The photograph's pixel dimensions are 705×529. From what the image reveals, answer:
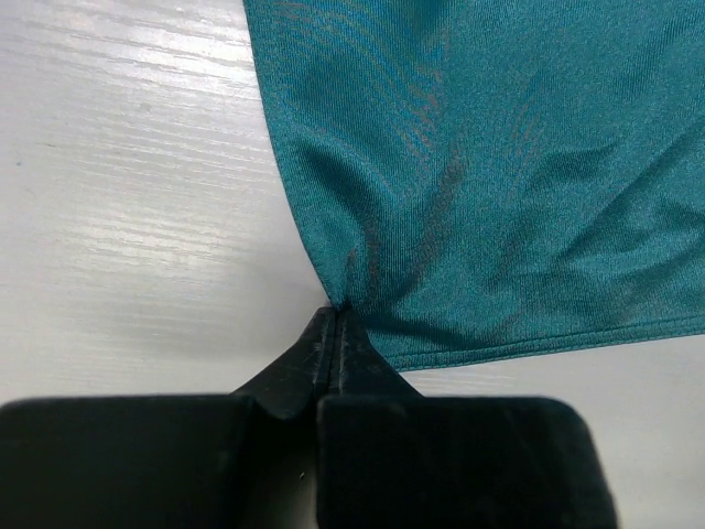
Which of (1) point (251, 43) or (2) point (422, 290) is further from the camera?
(2) point (422, 290)

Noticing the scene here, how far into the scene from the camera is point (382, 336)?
0.514 ft

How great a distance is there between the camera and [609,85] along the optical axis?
0.129 m

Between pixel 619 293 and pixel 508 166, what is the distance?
66mm

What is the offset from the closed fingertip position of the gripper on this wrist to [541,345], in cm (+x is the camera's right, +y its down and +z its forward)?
(7.6, 1.2, 1.3)

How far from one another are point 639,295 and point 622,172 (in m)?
0.048

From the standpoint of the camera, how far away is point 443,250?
0.146m

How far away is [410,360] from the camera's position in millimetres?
160

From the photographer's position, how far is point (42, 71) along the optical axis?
11.8 cm

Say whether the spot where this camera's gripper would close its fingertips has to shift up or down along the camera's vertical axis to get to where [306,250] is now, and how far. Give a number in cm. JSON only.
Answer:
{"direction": "up", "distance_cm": 2.3}

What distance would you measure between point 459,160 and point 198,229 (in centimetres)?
8.6

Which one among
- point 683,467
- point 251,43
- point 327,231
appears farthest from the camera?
point 683,467

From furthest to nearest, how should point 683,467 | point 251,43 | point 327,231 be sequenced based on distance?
point 683,467 > point 327,231 > point 251,43

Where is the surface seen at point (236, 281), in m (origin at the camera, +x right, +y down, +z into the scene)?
(-0.040, 0.004, 0.145)

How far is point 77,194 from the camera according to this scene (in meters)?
0.131

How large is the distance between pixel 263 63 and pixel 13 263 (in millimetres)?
104

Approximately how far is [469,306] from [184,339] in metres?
0.102

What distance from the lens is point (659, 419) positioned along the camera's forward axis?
0.179m

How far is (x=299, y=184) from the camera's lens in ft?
0.441

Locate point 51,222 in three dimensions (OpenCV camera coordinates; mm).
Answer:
(-96, -15, 134)

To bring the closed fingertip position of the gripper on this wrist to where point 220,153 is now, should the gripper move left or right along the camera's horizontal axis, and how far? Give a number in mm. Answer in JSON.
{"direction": "left", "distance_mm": 35}

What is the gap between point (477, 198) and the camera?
0.140m

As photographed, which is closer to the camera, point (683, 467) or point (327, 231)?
point (327, 231)

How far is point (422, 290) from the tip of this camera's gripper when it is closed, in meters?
0.031

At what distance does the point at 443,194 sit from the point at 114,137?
101 millimetres

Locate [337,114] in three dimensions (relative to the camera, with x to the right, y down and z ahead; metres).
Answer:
(-0.005, -0.047, 0.129)
